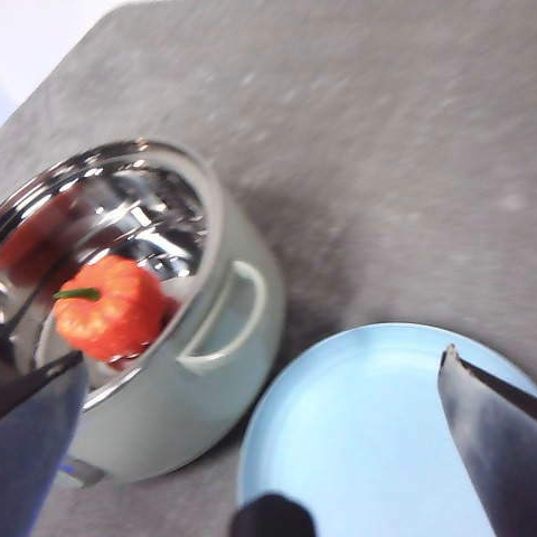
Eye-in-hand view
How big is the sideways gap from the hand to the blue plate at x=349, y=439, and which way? 14 millimetres to the right
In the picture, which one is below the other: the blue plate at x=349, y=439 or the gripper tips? the blue plate at x=349, y=439
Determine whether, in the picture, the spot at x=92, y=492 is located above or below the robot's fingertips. below
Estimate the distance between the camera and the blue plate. 86 millimetres
